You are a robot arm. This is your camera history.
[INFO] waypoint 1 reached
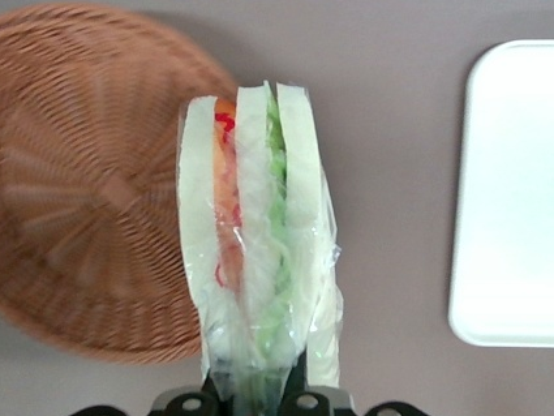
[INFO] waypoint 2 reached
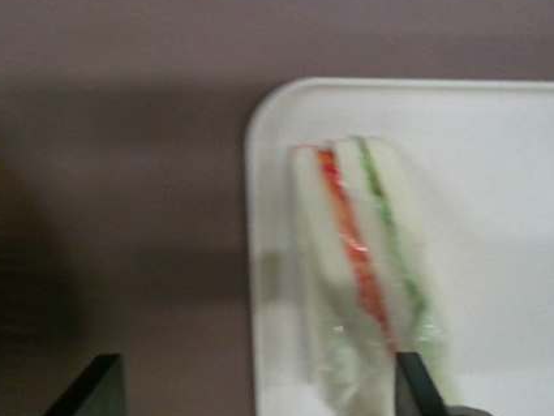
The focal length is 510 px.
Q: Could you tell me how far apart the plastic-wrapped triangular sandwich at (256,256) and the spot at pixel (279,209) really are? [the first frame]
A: Straight-line distance, the plastic-wrapped triangular sandwich at (256,256) to the spot at pixel (279,209): 1.8 cm.
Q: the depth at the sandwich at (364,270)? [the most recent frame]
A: The distance between the lens and the sandwich at (364,270) is 23.0 cm.
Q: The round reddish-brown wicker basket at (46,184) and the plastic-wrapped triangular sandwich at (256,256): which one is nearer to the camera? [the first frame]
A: When the round reddish-brown wicker basket at (46,184) and the plastic-wrapped triangular sandwich at (256,256) are compared by distance to the camera, the closer is the plastic-wrapped triangular sandwich.
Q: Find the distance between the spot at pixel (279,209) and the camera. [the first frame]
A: From the lens, the spot at pixel (279,209) is about 16.7 cm away.
